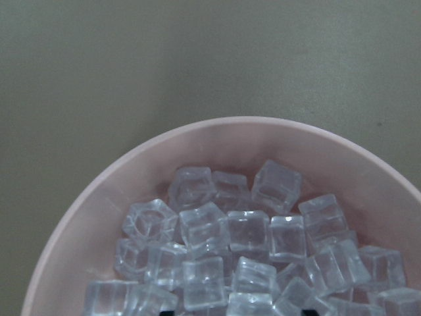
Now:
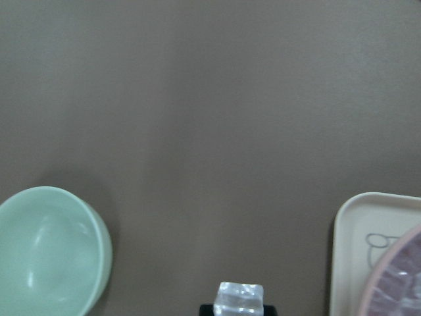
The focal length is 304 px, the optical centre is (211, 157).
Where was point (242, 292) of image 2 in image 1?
moved
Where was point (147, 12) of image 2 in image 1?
out of view
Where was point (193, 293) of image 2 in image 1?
out of view
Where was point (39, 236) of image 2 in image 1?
out of view
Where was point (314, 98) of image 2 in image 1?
[166, 32]
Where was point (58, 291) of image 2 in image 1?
out of view
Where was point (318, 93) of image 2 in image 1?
[171, 28]
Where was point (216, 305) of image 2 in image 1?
moved
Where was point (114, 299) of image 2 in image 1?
out of view
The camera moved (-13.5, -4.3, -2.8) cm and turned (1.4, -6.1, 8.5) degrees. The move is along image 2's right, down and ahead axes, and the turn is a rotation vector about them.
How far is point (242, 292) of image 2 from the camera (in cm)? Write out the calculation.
Same point in image 1: it moved, so can't triangulate
Estimated depth ≈ 13.7 cm
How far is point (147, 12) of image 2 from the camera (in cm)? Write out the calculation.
Same point in image 1: out of view, so can't triangulate
Estimated depth ≈ 38.7 cm
